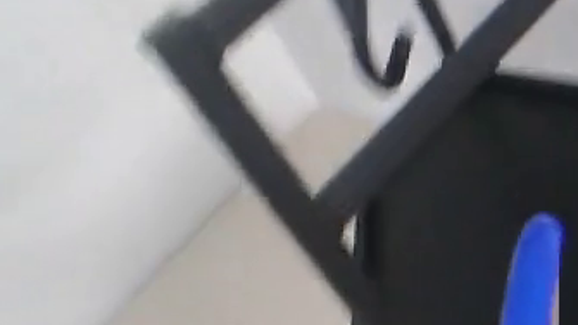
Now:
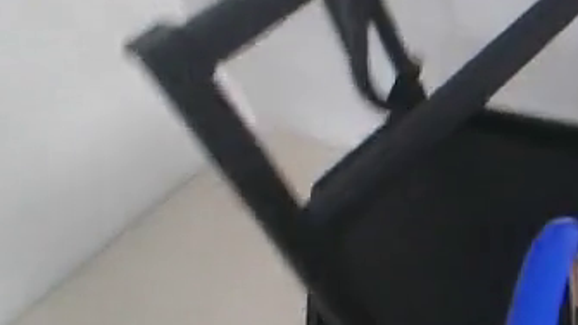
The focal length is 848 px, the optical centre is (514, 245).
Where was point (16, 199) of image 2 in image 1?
[96, 204]
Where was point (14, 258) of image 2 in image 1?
[98, 259]
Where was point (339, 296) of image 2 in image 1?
[353, 279]
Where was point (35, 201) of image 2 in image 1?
[113, 205]
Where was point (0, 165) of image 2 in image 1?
[79, 173]
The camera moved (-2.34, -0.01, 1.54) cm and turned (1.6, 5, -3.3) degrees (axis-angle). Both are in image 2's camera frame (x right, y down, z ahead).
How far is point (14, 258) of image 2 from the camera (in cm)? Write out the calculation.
In image 1: (98, 259)
Lens distortion: too large to triangulate
Depth ≈ 82.7 cm
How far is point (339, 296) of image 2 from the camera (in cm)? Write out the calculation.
In image 1: (353, 279)
Lens distortion: small
Corrected for the turn = (353, 279) rotated by (-1.6, -5, 3.3) degrees = (272, 292)
Shift in x = 272 - 339 = -67 px
Pixels from centre = 272 - 514 = -242 px
Depth = (focal length * move right - pixels from centre * move ahead) / shift = (848 * (-2.34) - (-242) * 1.54) / (-67) = (-1984.32 - (-372.68)) / (-67) = -1611.64 / (-67) = 24.1 cm
